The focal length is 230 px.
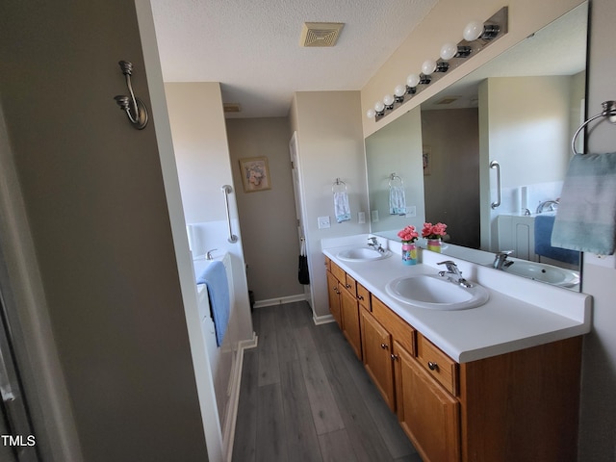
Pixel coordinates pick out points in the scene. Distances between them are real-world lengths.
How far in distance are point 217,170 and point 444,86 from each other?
183 cm

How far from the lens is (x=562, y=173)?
890 mm

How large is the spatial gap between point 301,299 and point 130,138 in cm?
287

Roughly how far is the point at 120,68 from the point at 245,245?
2.54 metres

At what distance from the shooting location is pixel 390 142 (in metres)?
2.08

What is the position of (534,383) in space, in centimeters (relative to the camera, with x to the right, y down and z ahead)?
(81, 54, 82)

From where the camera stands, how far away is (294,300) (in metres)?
3.23

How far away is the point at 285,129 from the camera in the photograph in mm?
3006

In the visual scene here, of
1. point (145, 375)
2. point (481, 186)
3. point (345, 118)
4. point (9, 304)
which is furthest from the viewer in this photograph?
point (345, 118)

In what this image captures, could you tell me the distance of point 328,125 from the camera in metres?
2.39

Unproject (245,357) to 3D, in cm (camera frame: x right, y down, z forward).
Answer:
(-57, 116, 213)

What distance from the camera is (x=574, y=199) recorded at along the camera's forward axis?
2.64 feet

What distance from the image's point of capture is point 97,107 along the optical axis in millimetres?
666

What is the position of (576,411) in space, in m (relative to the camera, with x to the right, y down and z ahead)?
(1.02, 0.68, 0.88)

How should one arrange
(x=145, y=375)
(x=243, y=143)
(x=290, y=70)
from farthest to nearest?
1. (x=243, y=143)
2. (x=290, y=70)
3. (x=145, y=375)

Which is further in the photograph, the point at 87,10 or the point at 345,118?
the point at 345,118

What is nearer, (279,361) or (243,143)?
(279,361)

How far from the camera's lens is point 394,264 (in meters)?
1.74

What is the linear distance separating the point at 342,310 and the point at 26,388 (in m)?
1.82

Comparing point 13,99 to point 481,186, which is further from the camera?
point 481,186

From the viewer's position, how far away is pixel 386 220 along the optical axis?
89.5 inches

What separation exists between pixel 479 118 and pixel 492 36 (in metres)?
0.34

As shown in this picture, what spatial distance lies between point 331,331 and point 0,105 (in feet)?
8.19
